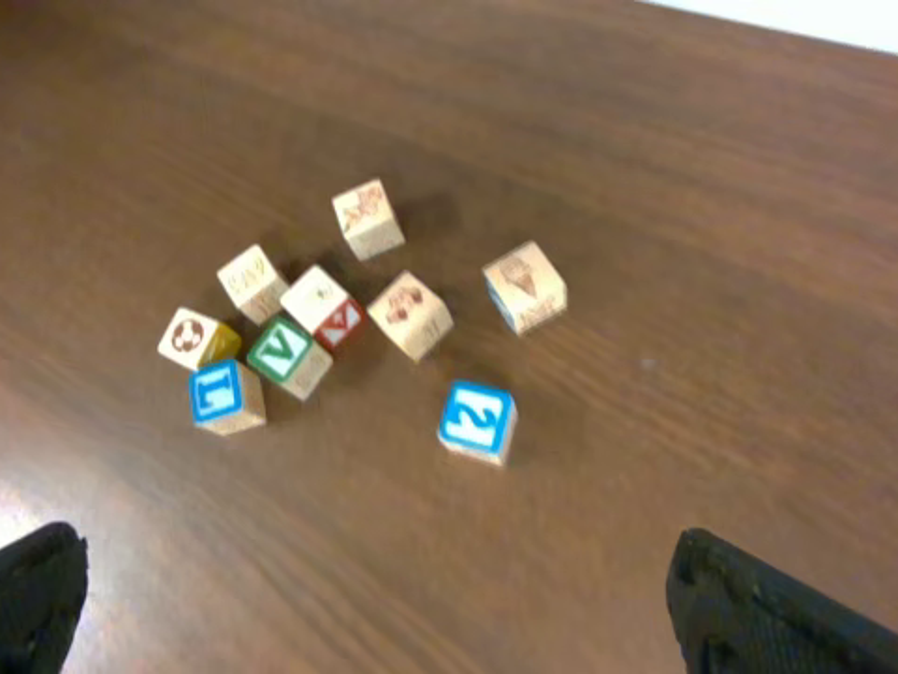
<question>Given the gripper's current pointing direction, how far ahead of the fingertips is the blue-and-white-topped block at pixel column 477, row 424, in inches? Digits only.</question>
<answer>6.8</answer>
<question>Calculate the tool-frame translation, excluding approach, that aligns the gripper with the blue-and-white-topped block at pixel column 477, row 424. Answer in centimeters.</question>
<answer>right by 4.8, down by 8.6</answer>
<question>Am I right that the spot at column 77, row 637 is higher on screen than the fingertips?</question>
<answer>no</answer>
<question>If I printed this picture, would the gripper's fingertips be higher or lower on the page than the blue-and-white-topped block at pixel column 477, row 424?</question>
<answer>lower</answer>
